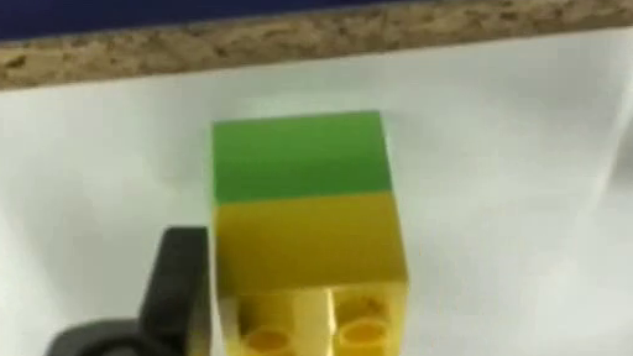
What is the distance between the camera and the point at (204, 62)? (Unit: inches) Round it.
Roughly 6 in
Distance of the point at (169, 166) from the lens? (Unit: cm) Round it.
Roughly 18 cm
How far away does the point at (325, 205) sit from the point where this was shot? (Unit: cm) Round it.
Roughly 16 cm
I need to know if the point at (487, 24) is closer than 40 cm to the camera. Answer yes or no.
Yes
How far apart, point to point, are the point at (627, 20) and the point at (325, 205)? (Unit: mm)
Roughly 63 mm
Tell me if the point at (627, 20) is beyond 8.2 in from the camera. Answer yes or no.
No
